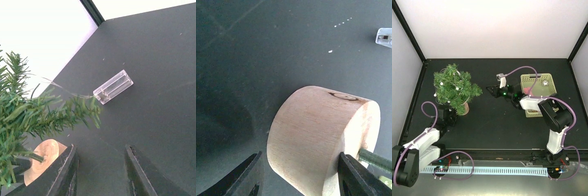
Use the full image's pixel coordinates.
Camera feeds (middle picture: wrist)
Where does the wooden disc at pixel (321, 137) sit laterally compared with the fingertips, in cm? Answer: The horizontal offset in the image from the tool tip to the wooden disc at pixel (321, 137) is 1.1 centimetres to the right.
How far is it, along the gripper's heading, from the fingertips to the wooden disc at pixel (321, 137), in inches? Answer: The forward distance from the fingertips along the gripper's axis to the wooden disc at pixel (321, 137) is 0.2 inches.
